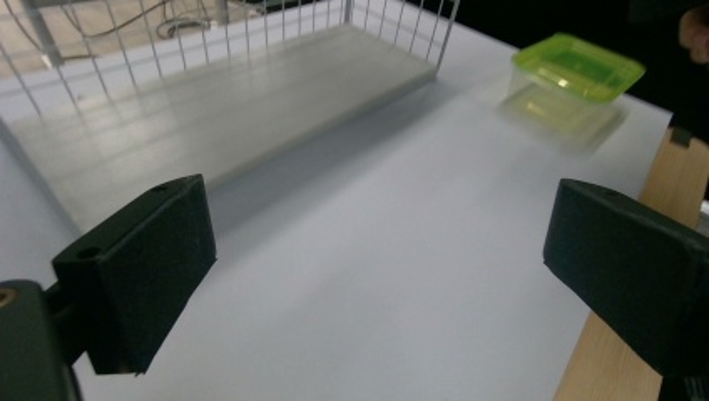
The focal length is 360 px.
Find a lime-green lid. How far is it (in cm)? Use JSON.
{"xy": [552, 62], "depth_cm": 42.0}
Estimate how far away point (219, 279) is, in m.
0.225
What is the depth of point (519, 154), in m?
0.360
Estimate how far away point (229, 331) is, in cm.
20.4
